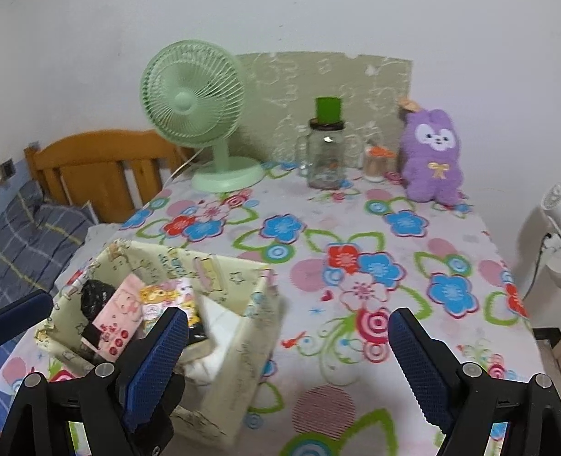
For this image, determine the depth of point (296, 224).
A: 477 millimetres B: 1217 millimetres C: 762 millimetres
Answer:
A
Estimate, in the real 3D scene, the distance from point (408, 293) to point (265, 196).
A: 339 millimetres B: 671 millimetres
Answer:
A
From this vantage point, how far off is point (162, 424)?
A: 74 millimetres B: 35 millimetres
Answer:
A
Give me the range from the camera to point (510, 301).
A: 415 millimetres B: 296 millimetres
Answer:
B
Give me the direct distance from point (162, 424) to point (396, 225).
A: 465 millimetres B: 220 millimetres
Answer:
A
